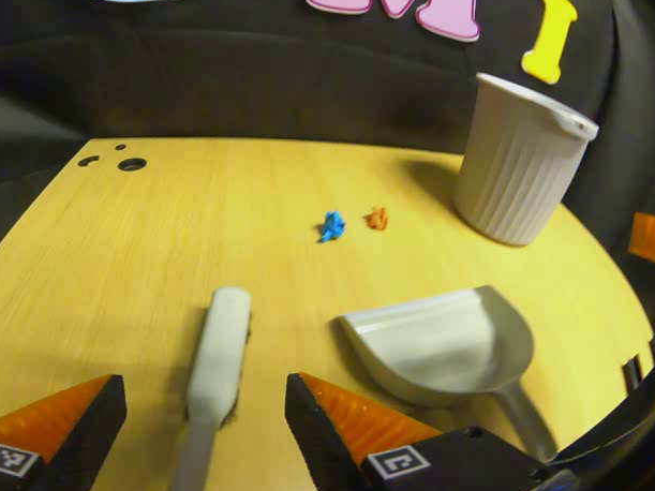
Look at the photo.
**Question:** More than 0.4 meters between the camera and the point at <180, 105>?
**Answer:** Yes.

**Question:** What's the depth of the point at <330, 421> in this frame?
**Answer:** 0.106 meters.

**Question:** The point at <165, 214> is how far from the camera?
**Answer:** 0.408 meters.

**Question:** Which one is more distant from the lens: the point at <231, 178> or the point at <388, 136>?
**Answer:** The point at <388, 136>.

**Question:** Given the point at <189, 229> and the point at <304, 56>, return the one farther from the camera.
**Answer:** The point at <304, 56>.

